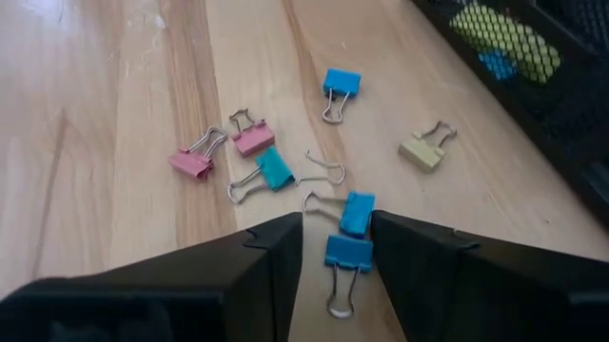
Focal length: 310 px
Distance of the blue binder clip at (x=347, y=256) from the lens? A rough figure will do. Roughly 99 millimetres.
What distance is there between the tan clip at (x=418, y=151) and pixel (x=345, y=104)? A rough figure will do. roughly 37 millimetres
At what distance from the camera does pixel (x=343, y=20) appear? A rough figure will do. The camera is 154 millimetres from pixel (x=343, y=20).
Please report the distance between the lens and the teal clip at (x=276, y=170). A rough figure will do. Roughly 115 millimetres from the viewpoint.
I'd like to know the distance between the teal clip at (x=276, y=170) and pixel (x=395, y=329). A rough figure will do. About 66 millimetres, straight-line.
Of the tan clip at (x=418, y=151) and pixel (x=430, y=294), which sits deeper in the scene? The tan clip at (x=418, y=151) is further.
At what distance from the camera does pixel (x=535, y=78) appear? A rough figure will do. Around 119 millimetres.
